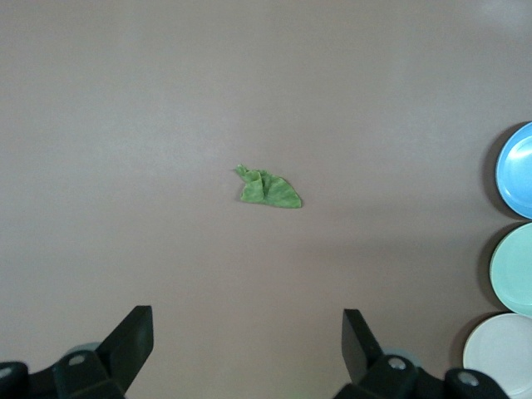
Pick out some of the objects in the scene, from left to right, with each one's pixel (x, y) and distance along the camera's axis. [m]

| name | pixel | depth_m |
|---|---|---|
| green lettuce leaf | [262, 187] | 0.635 |
| white plate | [499, 347] | 0.668 |
| mint green plate | [511, 262] | 0.651 |

